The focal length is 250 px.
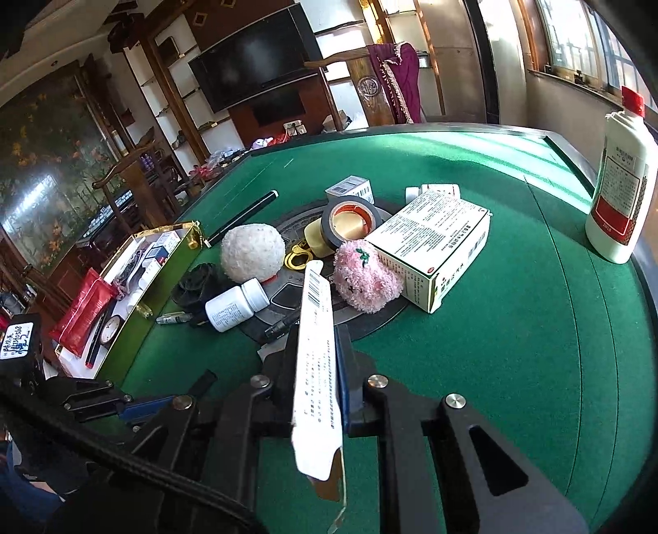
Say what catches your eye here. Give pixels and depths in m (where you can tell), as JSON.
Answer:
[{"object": "long white carton", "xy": [317, 361], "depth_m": 0.087}, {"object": "white bottle", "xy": [619, 194]}]

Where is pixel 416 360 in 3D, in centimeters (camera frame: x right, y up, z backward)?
(7.2, -6.5, -16.4)

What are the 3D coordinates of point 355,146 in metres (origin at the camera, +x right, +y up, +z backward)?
(0.082, 0.262, -0.488)

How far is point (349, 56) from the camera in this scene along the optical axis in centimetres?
76.7

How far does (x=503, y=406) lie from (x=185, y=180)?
2.96 meters

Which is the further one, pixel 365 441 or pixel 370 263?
pixel 370 263

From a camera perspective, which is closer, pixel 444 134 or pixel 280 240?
pixel 280 240

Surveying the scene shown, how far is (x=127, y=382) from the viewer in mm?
228

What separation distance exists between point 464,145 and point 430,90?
5.360 ft

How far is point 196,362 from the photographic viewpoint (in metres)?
0.22

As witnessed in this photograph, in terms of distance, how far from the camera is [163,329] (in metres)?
0.28

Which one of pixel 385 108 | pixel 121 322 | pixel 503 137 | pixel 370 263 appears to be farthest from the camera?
pixel 385 108

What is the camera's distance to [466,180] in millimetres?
289

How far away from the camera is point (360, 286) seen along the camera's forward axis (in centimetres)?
18.8

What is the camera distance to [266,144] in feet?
7.09

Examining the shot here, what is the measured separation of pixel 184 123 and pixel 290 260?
9.357 ft

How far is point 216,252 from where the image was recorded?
0.36 meters

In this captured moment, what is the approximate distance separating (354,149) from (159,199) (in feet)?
3.85
